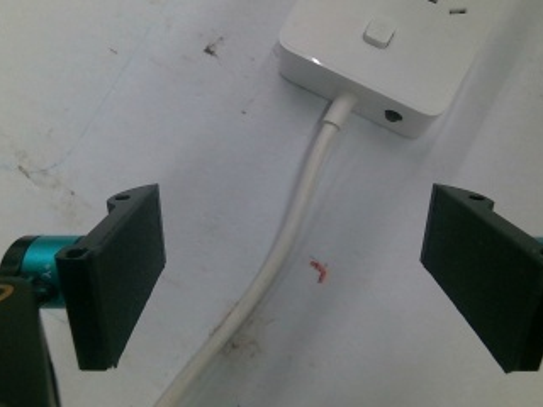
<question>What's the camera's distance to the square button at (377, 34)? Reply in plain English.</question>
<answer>In camera coordinates, the square button at (377, 34) has a depth of 16.9cm.</answer>
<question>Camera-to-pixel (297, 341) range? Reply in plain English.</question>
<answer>Seen from the camera, pixel (297, 341) lies at a depth of 17.9cm.</answer>
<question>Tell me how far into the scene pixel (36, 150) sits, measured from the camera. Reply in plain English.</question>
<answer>Measured from the camera, pixel (36, 150) is 20.5cm away.</answer>
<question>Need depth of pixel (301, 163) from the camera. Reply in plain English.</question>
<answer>Measured from the camera, pixel (301, 163) is 19.4cm away.</answer>
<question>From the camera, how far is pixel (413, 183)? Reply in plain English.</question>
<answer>The camera depth at pixel (413, 183) is 18.8cm.</answer>
